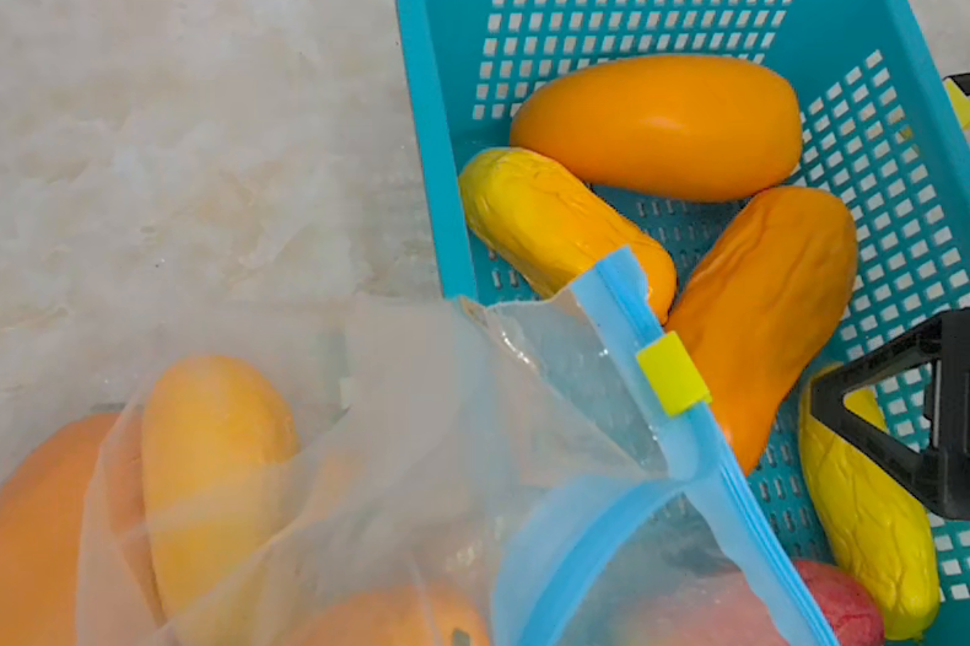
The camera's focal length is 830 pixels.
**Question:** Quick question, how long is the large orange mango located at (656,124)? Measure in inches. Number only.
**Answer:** 5.6

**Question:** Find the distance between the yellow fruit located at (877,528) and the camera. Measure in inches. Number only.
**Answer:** 14.7

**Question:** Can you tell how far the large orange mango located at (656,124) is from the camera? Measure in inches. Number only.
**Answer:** 15.4

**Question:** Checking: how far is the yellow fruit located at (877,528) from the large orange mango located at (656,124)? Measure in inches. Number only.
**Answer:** 7.9

